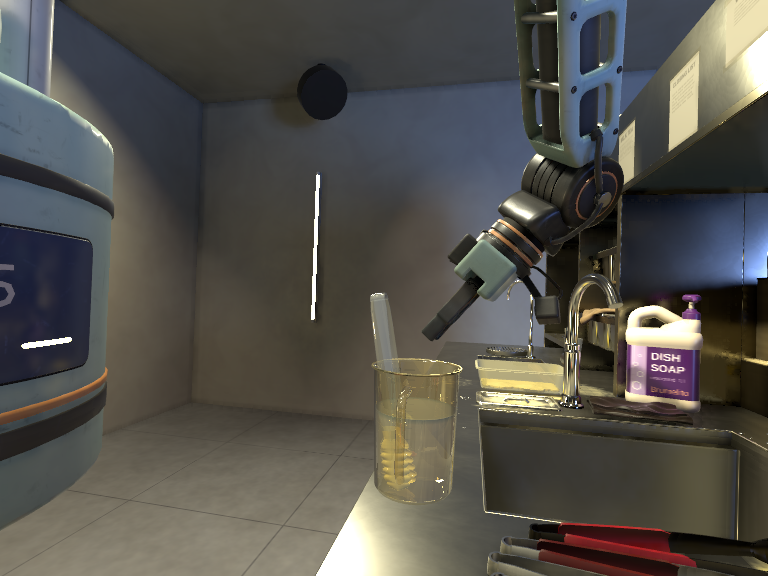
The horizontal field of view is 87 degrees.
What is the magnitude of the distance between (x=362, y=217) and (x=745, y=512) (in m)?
2.93

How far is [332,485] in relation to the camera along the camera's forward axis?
2168 mm

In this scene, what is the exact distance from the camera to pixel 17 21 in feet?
1.26

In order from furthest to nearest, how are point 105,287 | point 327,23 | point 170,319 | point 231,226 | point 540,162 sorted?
point 231,226 > point 170,319 > point 327,23 > point 540,162 > point 105,287

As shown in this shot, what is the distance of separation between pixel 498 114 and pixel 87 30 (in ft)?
9.30

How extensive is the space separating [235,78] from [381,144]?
1261 millimetres

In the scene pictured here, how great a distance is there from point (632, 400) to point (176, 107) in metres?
3.77

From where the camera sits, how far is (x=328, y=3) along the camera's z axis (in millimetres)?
2352

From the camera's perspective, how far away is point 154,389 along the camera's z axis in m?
3.22

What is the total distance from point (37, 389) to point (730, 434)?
39.81 inches

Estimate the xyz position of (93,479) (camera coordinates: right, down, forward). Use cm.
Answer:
(-153.6, 101.2, 214.8)

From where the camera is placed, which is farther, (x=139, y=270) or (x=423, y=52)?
(x=139, y=270)

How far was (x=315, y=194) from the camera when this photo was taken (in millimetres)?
3438

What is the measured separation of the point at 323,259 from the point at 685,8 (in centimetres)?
281.8

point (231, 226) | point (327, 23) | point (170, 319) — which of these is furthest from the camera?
point (231, 226)

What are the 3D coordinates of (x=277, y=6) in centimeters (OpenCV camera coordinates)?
(-62.7, -165.6, 239.1)

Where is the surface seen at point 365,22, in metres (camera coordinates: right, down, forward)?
(-0.114, -1.638, 2.507)

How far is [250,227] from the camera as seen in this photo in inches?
140.13

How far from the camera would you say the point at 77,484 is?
208.9 centimetres

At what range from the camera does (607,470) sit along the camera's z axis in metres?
0.77

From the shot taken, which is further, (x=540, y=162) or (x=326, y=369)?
(x=326, y=369)

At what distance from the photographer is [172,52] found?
289.6cm

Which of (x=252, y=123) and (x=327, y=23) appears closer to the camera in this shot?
(x=327, y=23)
